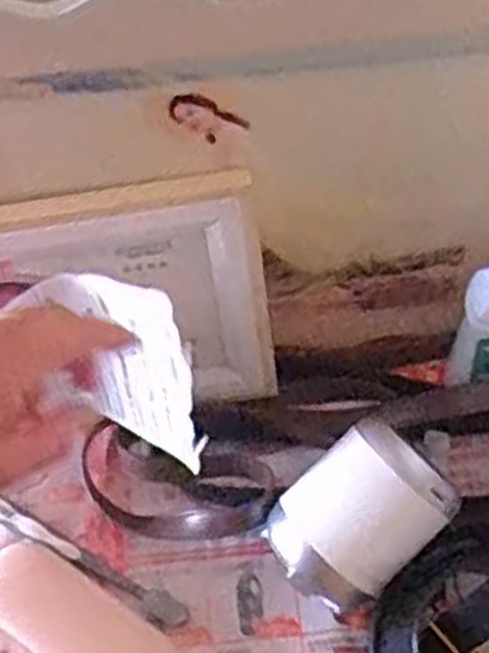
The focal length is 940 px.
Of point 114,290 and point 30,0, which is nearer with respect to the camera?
point 30,0

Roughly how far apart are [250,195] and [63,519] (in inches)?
9.24

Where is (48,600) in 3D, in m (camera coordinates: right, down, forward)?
(-0.113, 0.159, 0.535)

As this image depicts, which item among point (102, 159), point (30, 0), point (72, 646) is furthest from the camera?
point (72, 646)

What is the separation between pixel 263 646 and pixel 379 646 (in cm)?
7.3

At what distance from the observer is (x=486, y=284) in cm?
49.3

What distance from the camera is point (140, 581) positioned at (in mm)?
556

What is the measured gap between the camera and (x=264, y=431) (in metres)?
0.596

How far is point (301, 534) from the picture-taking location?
507mm

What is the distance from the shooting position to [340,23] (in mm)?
431

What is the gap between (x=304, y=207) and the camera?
0.516 m

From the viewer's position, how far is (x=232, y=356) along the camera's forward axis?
0.578 metres

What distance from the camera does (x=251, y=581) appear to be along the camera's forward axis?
0.547m

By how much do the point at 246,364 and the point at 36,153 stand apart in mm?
192

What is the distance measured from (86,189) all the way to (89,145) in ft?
0.085

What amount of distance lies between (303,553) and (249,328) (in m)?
0.139

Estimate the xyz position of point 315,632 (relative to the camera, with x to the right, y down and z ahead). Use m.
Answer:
(0.040, 0.175, 0.535)

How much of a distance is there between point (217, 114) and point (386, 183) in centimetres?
10.8

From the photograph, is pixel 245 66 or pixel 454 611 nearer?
pixel 245 66

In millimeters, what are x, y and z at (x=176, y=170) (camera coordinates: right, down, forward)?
(-35, -80, 481)

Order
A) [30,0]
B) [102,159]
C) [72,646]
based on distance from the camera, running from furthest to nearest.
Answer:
[72,646] > [102,159] > [30,0]

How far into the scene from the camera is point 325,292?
0.566 meters

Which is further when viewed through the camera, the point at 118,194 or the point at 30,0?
the point at 118,194
